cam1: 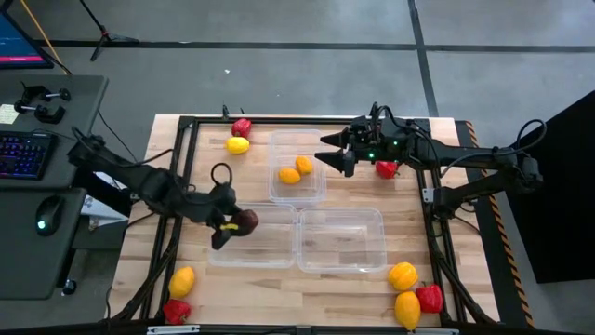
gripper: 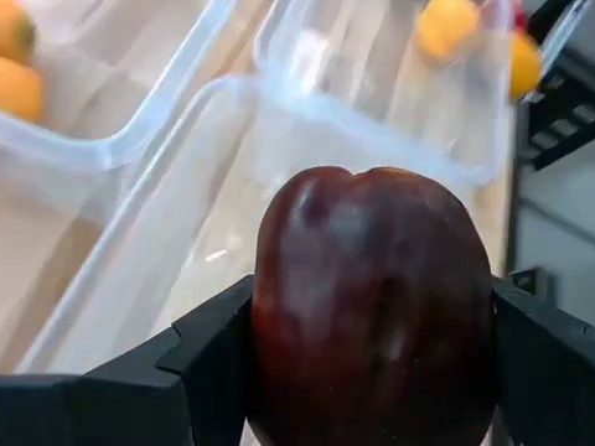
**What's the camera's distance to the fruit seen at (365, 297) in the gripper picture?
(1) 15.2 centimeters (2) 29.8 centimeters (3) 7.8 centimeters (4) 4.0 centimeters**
(3) 7.8 centimeters

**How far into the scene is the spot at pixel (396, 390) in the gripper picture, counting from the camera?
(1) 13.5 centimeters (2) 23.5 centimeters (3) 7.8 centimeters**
(3) 7.8 centimeters

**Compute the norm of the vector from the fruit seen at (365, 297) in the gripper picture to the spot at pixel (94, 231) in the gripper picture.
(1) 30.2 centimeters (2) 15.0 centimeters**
(1) 30.2 centimeters

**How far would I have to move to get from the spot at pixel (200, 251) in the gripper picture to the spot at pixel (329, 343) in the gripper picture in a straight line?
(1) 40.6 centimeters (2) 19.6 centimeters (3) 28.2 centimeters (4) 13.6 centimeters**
(3) 28.2 centimeters

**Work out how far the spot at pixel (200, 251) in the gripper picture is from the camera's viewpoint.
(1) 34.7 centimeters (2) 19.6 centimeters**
(1) 34.7 centimeters

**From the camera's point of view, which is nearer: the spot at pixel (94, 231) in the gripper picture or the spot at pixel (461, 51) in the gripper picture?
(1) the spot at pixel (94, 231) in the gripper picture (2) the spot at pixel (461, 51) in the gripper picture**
(1) the spot at pixel (94, 231) in the gripper picture

